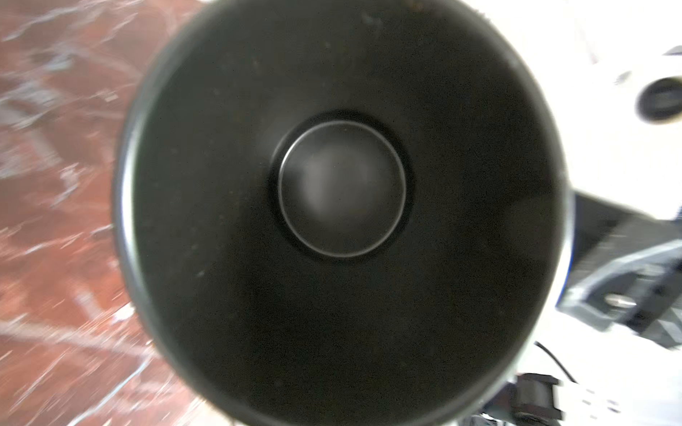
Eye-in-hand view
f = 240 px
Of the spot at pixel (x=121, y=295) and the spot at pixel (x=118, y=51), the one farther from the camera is the spot at pixel (x=118, y=51).
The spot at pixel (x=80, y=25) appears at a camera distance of 25.0cm.
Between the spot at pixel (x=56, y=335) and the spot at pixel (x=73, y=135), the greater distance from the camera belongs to the spot at pixel (x=73, y=135).
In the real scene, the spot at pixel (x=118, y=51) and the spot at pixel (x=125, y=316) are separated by 26.2cm, point to point.
